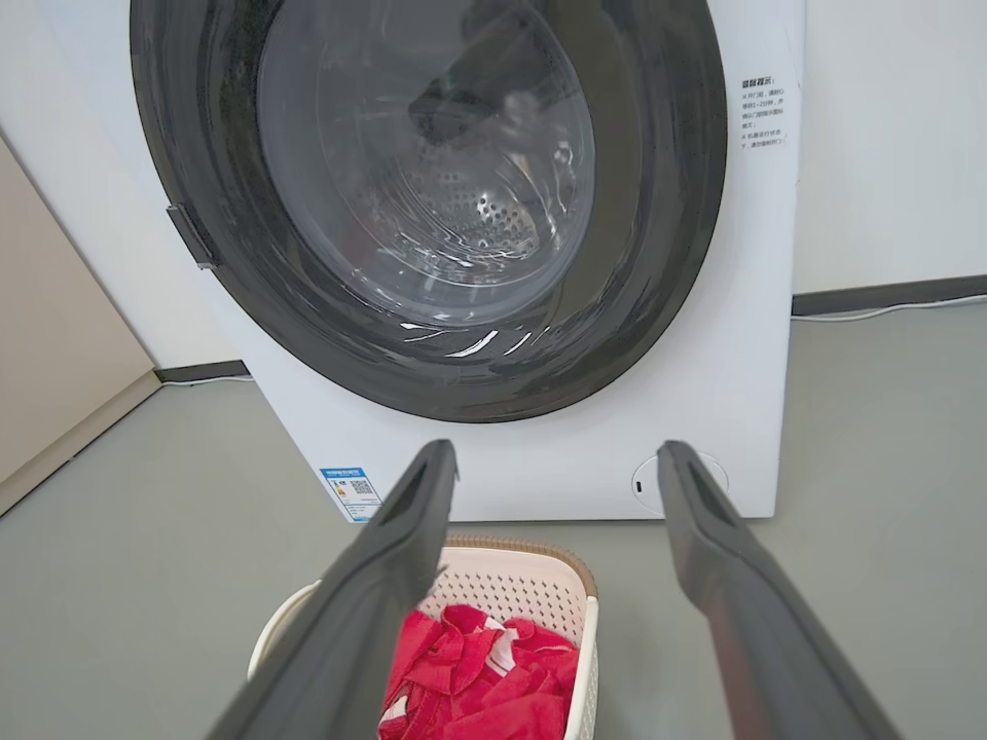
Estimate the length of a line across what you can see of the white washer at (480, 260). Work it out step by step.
Real size ≈ 57.4 cm
Opposite edges: (197, 260), (791, 260)
Size in the image = 791 - 197 = 594 px
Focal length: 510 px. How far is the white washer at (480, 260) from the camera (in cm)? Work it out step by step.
Depth = focal length * real size / size in the image = 510 * 57.4 / 594 = 49.3 cm
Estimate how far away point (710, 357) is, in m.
0.50
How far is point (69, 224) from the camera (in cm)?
123.1
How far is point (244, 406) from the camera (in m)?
1.32
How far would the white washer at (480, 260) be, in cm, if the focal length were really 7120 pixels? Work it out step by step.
Depth = focal length * real size / size in the image = 7120 * 57.4 / 594 = 688.0 cm
